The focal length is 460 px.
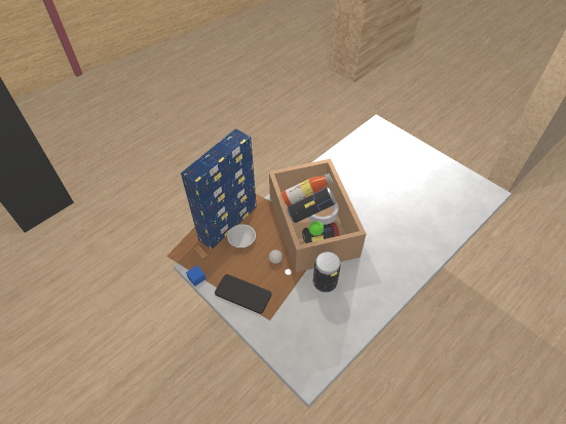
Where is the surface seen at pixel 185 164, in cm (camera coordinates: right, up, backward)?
(-54.8, 26.6, -256.1)

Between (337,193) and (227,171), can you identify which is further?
(337,193)

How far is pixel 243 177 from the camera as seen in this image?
1318 millimetres

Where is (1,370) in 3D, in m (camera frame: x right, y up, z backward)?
(-1.167, -0.655, -1.843)

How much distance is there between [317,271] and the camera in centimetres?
122.6

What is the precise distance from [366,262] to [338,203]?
0.656ft

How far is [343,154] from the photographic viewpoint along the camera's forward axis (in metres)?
1.63

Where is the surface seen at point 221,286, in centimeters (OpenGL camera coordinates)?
(-17.5, -21.3, -129.2)

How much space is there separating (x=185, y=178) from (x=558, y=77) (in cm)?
158.8

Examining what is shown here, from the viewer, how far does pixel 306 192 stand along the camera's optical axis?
133.3 centimetres

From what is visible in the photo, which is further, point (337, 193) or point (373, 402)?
point (373, 402)

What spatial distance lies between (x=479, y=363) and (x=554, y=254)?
71.2cm

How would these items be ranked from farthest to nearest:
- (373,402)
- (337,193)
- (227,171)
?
(373,402) > (337,193) > (227,171)

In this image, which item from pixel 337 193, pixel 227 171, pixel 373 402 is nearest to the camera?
pixel 227 171

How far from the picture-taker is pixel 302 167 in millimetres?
1423

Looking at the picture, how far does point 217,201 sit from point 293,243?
24.1cm

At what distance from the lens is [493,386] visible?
5.938 ft

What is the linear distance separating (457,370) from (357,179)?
919mm

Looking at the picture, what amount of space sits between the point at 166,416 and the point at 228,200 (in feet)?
3.18

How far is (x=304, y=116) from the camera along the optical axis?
2803mm

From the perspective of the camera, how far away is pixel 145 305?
202.5 centimetres

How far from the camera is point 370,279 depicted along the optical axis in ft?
4.32
